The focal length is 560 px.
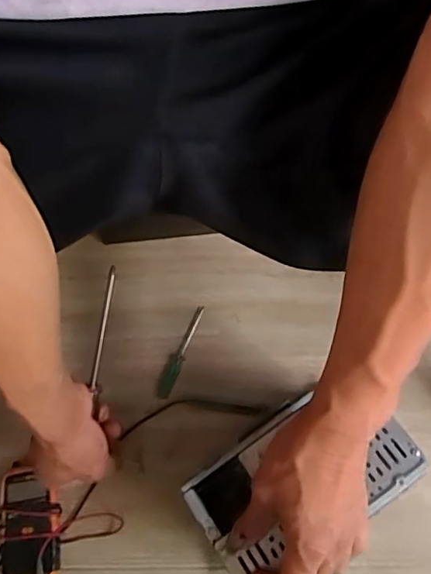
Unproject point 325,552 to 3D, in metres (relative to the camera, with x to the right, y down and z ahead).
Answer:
(0.073, 0.176, 0.377)

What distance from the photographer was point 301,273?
2.204 ft

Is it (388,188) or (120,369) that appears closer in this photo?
(388,188)

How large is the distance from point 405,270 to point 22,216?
229 millimetres

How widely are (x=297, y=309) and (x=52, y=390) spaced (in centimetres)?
32.3

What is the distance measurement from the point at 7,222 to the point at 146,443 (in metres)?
0.39

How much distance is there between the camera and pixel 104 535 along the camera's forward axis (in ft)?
2.00

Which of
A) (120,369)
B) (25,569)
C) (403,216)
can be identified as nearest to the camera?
(403,216)

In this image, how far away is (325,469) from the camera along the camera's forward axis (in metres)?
0.38

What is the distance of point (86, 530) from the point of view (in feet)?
2.01

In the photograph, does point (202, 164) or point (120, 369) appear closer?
point (202, 164)

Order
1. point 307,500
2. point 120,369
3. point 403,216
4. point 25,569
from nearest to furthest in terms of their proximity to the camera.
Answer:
1. point 403,216
2. point 307,500
3. point 25,569
4. point 120,369

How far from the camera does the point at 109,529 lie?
24.17 inches

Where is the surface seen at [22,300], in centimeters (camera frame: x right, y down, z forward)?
(-12.8, 0.9, 37.1)

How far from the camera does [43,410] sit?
17.28 inches

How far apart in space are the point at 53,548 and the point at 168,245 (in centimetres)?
35.3

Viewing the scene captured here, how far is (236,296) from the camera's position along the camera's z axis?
685mm

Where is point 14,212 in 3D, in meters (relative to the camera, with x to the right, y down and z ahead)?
(-0.120, -0.045, 0.333)

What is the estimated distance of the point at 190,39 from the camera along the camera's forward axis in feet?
1.06

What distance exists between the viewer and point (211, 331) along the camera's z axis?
68.3cm

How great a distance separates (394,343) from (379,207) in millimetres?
82

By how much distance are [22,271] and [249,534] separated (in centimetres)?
25.4

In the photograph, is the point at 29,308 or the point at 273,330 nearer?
the point at 29,308
